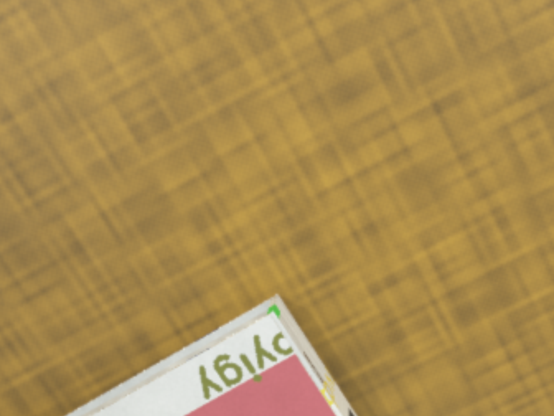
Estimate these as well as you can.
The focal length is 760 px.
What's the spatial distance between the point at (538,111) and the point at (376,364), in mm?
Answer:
Measured point to point, the point at (538,111) and the point at (376,364) are 79 mm apart.
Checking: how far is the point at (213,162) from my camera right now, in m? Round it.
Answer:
The distance from the camera to the point at (213,162) is 0.20 m.
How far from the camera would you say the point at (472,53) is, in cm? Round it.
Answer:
The depth of the point at (472,53) is 18 cm.
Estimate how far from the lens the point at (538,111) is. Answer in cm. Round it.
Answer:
In this image, the depth of the point at (538,111) is roughly 19 cm.
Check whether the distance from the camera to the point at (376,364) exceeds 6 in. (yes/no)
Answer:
yes
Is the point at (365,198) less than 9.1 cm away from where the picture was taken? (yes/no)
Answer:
no
